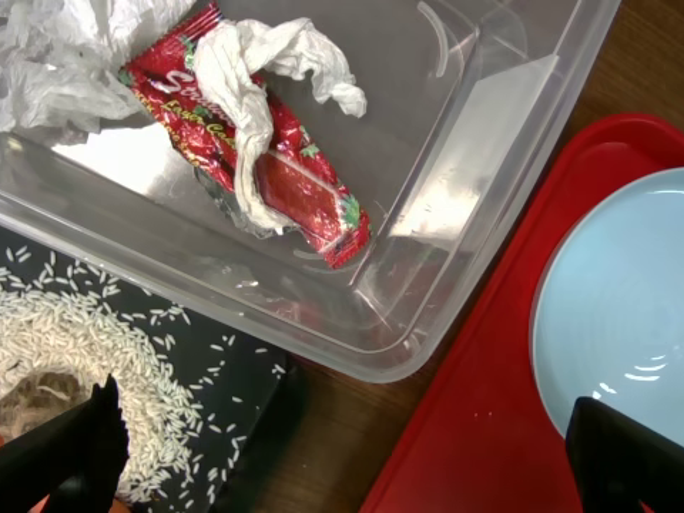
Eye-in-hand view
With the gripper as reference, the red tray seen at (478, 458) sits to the right.
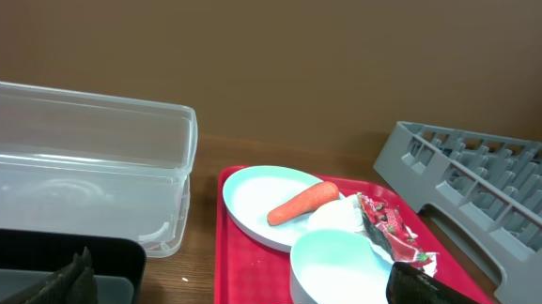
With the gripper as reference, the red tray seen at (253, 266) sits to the right.
